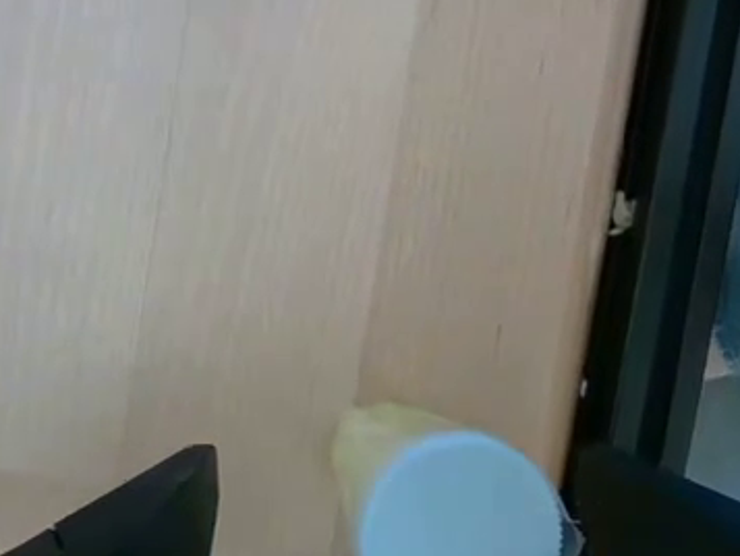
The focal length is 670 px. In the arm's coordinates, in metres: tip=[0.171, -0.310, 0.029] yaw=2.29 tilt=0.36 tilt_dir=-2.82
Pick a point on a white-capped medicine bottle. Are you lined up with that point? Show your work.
White-capped medicine bottle: at (461, 532)
Spot straight below the gripper: (394, 480)
Offset right in the image ≈ 0.004 m
Offset up in the image ≈ -0.002 m
Image right, in the arm's axes = (cos(yaw), sin(yaw)) = (cos(2.29), sin(2.29)) = (-0.659, 0.752)
Image up, in the arm's axes = (-sin(yaw), cos(yaw)) = (-0.752, -0.659)
Move = offset right × image right + offset up × image up = 0.004 × (-0.659, 0.752) + (-0.002) × (-0.752, -0.659) = (-0.001, 0.004) m
New position = tip + move = (0.171, -0.310) + (-0.001, 0.004) = (0.170, -0.306) m
Length of the move = √((-0.001)² + 0.004²) = 0.004 m
Lined up (within 0.02 m)? 0.004 < 0.02, so yes
